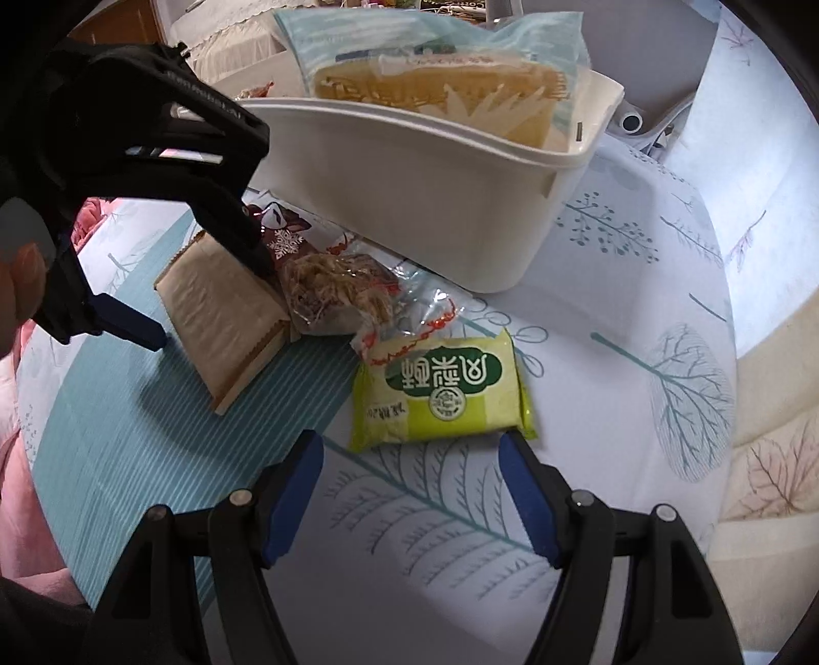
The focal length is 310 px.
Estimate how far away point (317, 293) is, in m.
0.127
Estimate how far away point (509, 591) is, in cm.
9.8
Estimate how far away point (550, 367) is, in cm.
14.0
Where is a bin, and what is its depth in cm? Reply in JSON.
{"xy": [435, 189], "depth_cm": 10.4}
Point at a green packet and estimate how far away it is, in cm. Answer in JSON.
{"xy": [440, 394], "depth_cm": 11.7}
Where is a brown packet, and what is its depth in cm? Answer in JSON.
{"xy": [224, 311], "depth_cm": 13.7}
